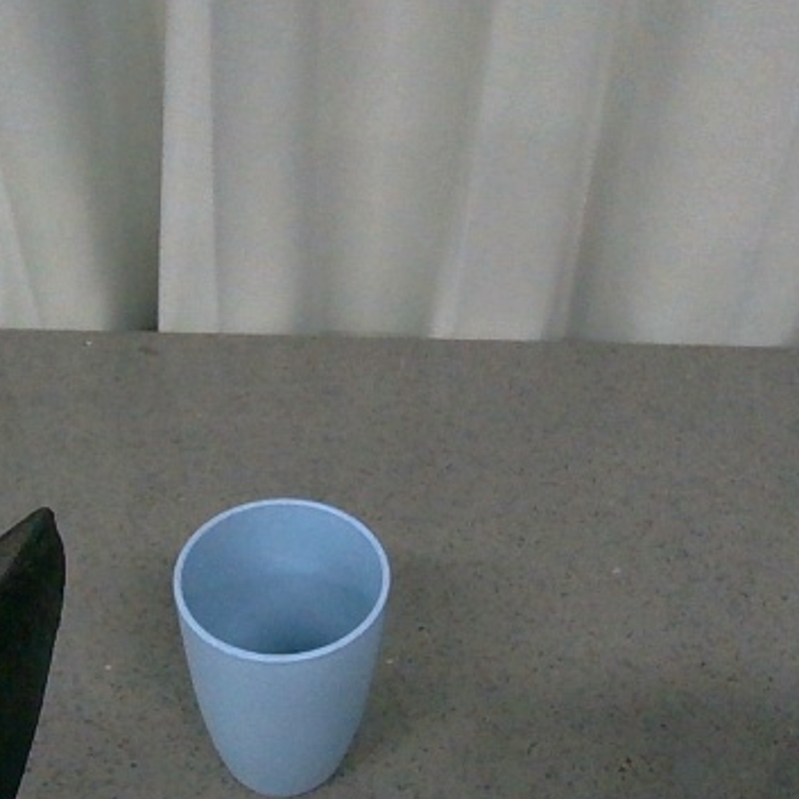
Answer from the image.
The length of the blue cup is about 11cm.
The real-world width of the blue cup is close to 7cm.
